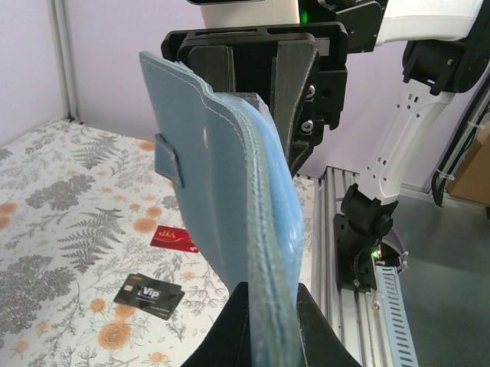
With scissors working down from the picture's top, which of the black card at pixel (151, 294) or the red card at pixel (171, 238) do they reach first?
the red card
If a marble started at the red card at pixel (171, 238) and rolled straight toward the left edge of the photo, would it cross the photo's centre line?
no
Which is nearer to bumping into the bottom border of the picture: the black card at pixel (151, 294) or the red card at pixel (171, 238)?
the black card
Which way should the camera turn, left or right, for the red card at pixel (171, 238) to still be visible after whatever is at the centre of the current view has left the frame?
left
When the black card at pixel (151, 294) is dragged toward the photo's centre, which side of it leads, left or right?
right
